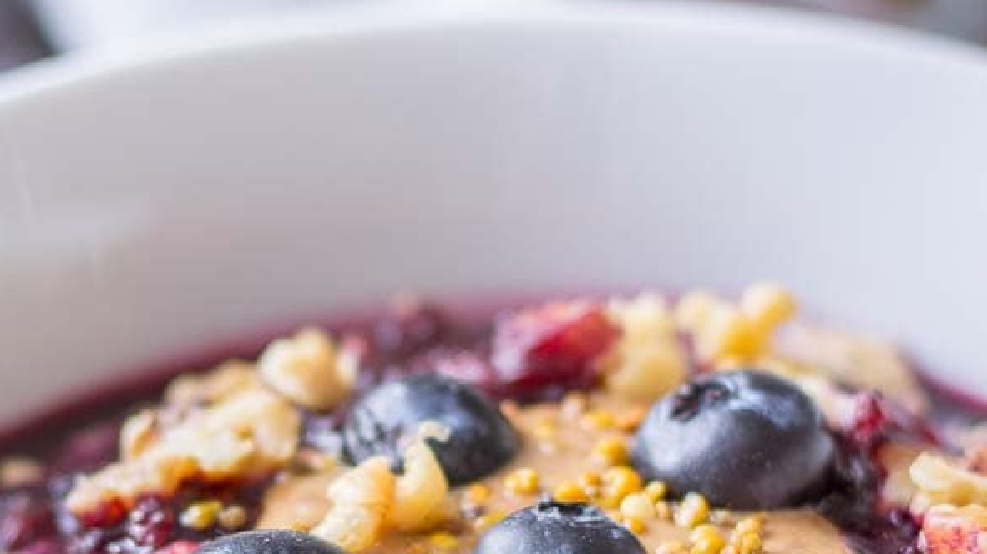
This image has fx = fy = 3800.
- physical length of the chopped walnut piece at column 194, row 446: 1.7 centimeters
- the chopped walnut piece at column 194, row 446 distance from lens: 26.7 centimeters
